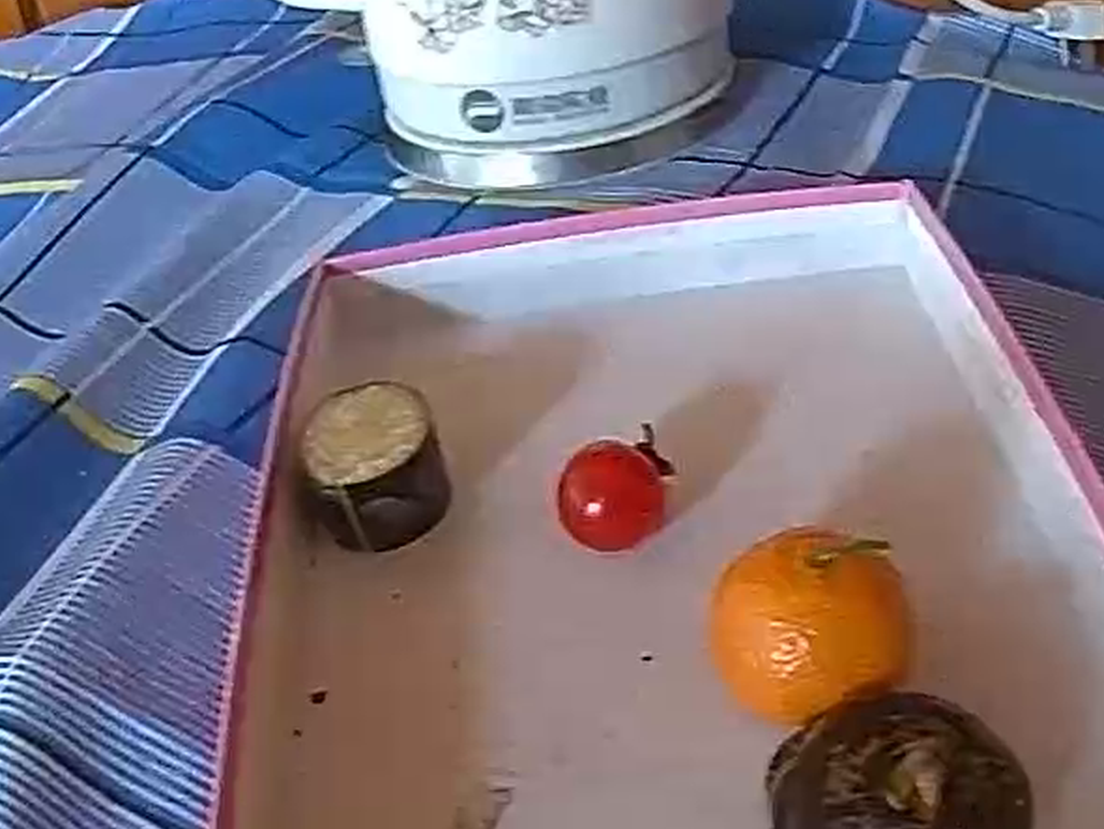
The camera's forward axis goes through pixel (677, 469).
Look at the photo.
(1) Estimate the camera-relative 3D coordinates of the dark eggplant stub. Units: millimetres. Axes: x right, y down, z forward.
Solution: [-72, -14, 273]
